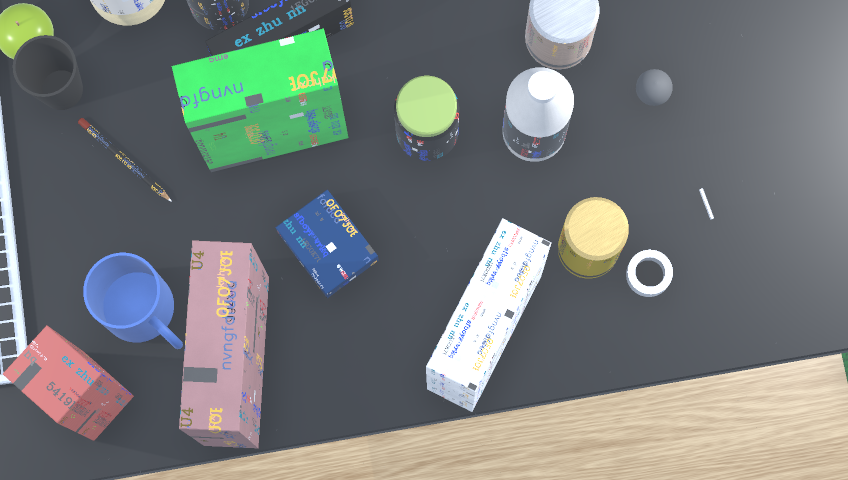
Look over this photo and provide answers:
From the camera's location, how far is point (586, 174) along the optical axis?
7.089ft

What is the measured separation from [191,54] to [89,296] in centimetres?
31.1

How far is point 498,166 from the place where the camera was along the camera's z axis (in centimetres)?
216.3

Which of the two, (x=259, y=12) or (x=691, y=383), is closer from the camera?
(x=259, y=12)

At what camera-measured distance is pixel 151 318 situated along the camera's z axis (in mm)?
2042

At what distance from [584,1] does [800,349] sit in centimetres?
43.8

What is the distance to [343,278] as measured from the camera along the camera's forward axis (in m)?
2.11

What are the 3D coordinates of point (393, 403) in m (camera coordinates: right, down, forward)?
(-0.033, 0.175, 2.117)

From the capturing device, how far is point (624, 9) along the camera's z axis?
2194mm

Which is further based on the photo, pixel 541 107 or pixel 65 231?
pixel 65 231

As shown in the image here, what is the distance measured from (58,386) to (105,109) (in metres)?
0.39

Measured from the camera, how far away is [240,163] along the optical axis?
2158 mm

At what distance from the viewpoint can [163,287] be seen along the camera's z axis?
2.06 meters

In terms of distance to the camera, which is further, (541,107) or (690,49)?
(690,49)

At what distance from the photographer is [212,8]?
2109mm

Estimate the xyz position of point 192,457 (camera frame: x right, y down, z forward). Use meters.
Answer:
(-0.246, 0.231, 2.108)

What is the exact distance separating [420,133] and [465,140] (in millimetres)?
128
